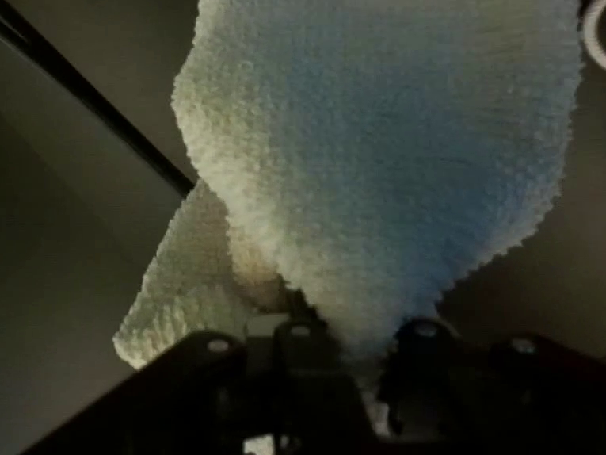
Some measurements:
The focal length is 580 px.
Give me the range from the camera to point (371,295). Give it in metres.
~0.132 metres

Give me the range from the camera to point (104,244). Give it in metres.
~0.397 metres

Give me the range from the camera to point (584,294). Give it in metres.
~0.384 metres

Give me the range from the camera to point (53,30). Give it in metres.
~0.306 metres

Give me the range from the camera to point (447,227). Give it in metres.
~0.137 metres

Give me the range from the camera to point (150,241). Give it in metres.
~0.389 metres

